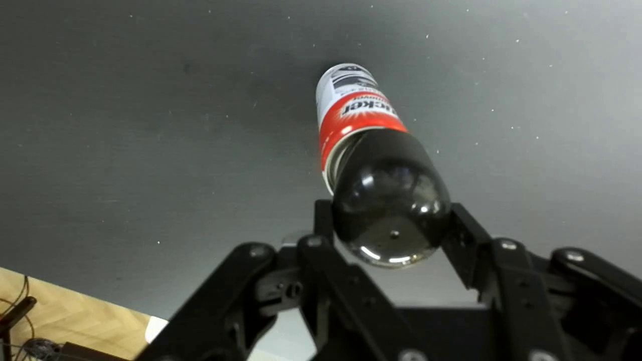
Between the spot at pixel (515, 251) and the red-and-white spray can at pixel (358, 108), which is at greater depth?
The red-and-white spray can at pixel (358, 108).
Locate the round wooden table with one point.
Round wooden table not visible.
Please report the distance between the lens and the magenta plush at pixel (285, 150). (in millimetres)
Not in frame.
